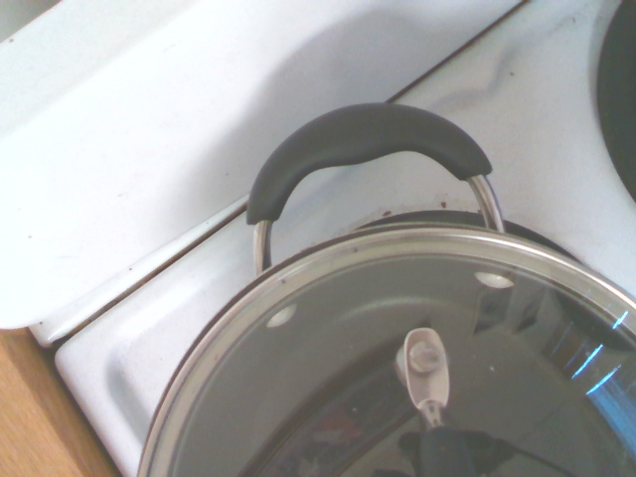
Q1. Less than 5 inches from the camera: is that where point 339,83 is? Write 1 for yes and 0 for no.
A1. 0

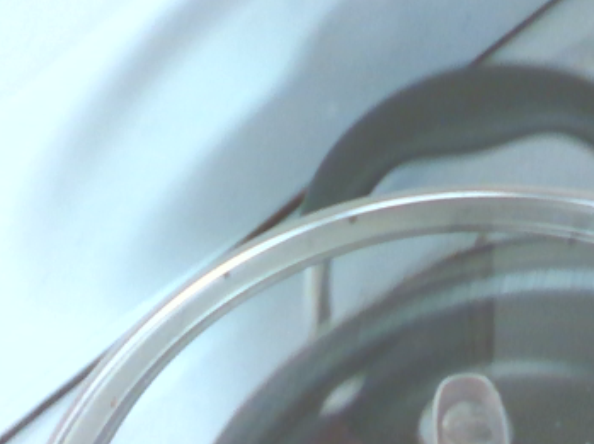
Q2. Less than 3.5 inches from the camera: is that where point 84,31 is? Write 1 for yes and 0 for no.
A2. 0

